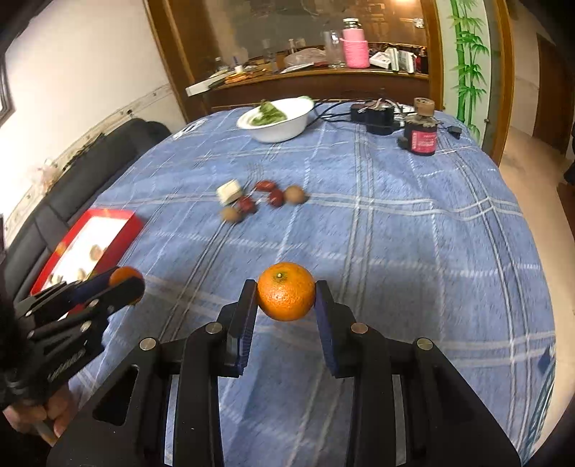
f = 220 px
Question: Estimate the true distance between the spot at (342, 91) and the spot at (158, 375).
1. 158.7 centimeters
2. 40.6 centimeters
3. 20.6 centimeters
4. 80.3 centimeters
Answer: 4

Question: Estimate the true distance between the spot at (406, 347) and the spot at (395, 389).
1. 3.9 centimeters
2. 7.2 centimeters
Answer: 2

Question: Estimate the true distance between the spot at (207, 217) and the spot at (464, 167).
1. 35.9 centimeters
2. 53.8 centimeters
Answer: 1

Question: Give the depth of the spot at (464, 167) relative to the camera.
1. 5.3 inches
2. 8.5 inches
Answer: 2

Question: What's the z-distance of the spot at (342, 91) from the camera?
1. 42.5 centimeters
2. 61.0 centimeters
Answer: 2

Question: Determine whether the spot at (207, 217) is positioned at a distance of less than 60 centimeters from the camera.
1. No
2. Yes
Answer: 2

